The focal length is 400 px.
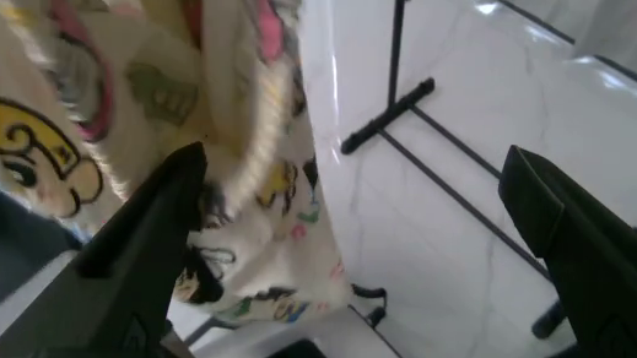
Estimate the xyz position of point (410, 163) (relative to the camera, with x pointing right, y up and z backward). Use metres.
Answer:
(0.283, 0.048, -1.222)

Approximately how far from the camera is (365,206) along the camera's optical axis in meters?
1.17

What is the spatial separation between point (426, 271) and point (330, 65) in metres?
0.80

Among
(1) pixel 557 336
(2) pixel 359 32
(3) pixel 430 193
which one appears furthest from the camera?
(2) pixel 359 32

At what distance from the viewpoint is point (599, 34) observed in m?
1.28

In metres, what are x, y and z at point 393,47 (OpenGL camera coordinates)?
(0.198, 0.350, -1.039)

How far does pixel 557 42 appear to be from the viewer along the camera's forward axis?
1385mm

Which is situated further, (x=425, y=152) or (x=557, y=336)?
(x=425, y=152)

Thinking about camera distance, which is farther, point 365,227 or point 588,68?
point 588,68

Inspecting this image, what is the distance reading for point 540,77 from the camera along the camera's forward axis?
132.9cm

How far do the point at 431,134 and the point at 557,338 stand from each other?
657mm

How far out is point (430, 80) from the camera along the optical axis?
132.8 centimetres

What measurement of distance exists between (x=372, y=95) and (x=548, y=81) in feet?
1.95

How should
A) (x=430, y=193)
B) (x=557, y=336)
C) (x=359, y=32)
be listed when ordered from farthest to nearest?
(x=359, y=32)
(x=430, y=193)
(x=557, y=336)

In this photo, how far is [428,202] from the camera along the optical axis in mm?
1159

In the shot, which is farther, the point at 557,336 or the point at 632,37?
the point at 632,37

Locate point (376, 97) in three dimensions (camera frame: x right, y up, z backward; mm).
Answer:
(198, 281, -1357)

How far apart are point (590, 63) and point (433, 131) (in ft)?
2.04

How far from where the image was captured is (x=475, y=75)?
53.59 inches

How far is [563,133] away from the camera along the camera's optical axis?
4.011 ft

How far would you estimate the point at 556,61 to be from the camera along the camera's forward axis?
1.35 meters

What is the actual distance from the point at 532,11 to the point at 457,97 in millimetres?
490

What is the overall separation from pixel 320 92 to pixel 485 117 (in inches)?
21.89
